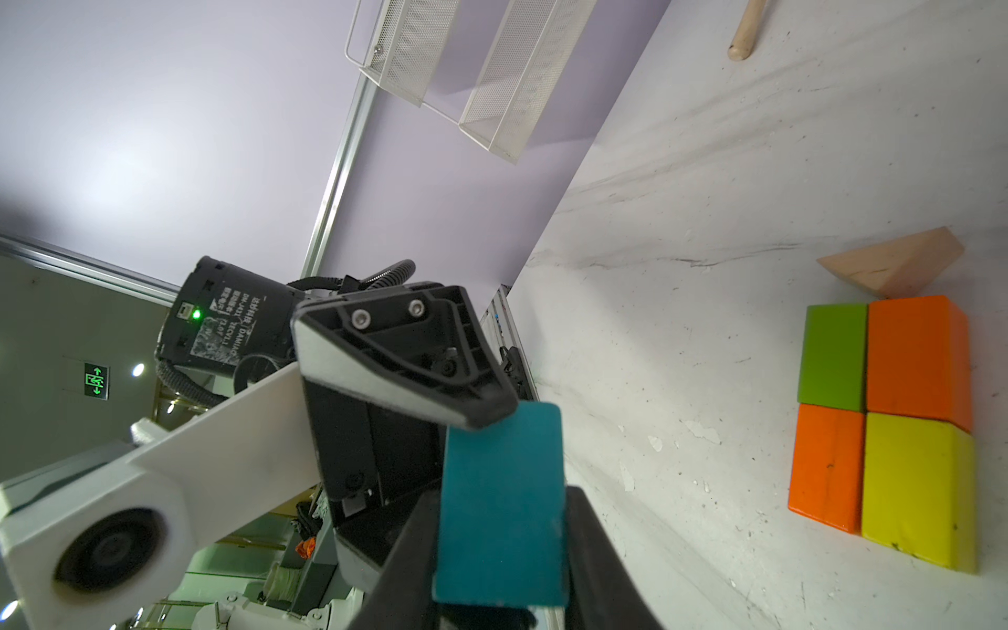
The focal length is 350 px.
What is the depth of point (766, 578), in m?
0.230
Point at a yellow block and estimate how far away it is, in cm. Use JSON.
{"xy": [916, 491], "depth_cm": 16.8}
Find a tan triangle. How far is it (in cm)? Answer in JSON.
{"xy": [895, 266], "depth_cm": 20.1}
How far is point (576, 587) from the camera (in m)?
0.070
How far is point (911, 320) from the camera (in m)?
0.188
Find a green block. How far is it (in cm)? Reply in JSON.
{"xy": [830, 356], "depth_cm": 21.4}
